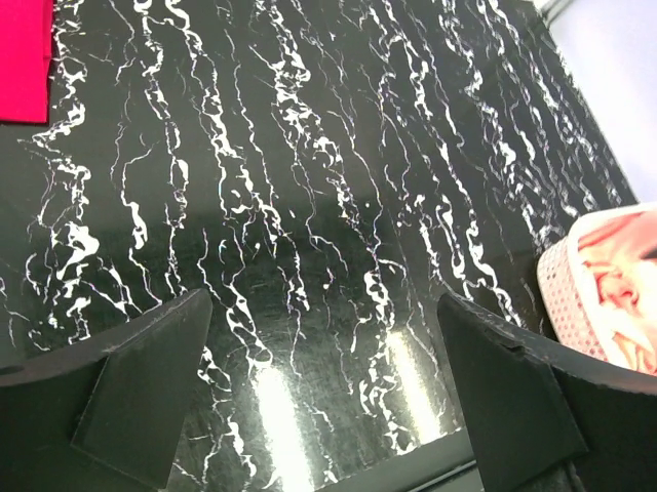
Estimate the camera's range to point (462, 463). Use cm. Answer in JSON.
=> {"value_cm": 44.7}
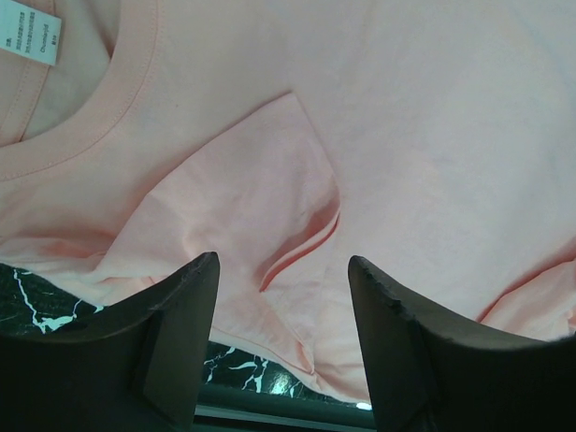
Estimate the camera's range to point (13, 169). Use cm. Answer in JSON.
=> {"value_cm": 21.2}
